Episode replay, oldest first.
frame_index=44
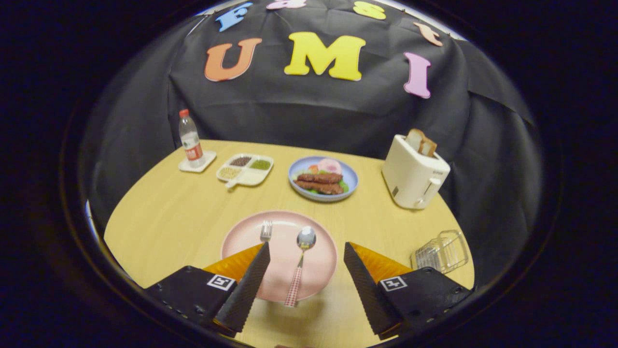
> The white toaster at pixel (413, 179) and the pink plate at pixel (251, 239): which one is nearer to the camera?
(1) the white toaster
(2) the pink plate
(2) the pink plate
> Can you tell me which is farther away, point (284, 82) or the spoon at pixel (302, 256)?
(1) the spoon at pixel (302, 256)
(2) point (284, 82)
(2) point (284, 82)
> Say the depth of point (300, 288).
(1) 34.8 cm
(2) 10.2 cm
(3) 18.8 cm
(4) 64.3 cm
(3) 18.8 cm
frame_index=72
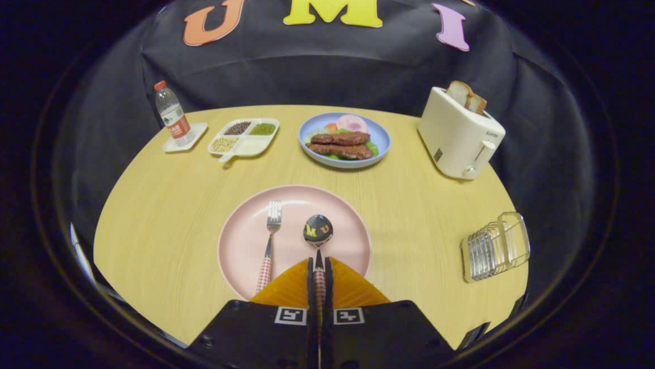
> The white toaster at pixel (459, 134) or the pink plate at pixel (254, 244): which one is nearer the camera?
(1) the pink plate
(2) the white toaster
(1) the pink plate
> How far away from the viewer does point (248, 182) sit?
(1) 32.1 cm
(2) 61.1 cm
(1) 32.1 cm
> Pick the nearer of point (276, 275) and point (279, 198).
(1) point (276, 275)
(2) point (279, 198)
(1) point (276, 275)
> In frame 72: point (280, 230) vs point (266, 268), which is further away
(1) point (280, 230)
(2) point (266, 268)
(1) point (280, 230)
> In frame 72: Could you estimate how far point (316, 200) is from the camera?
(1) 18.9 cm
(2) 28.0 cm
(2) 28.0 cm
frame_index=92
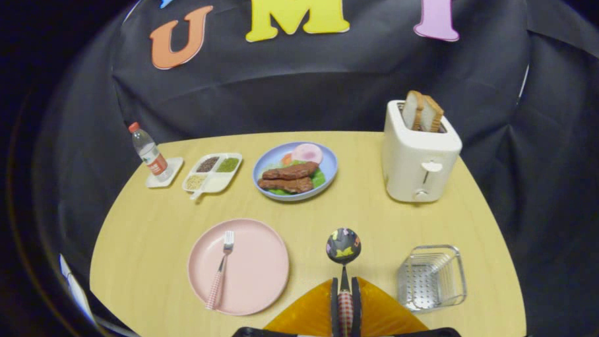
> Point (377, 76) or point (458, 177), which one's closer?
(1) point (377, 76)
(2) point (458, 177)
(2) point (458, 177)
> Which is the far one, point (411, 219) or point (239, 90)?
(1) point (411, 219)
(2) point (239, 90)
(2) point (239, 90)
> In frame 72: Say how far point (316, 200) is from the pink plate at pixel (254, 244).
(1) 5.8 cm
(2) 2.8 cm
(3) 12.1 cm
(3) 12.1 cm
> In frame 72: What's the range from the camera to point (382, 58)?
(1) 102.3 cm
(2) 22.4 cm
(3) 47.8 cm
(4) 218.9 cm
(3) 47.8 cm
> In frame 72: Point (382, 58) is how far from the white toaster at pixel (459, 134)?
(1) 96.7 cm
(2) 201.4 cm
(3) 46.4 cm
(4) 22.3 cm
(3) 46.4 cm
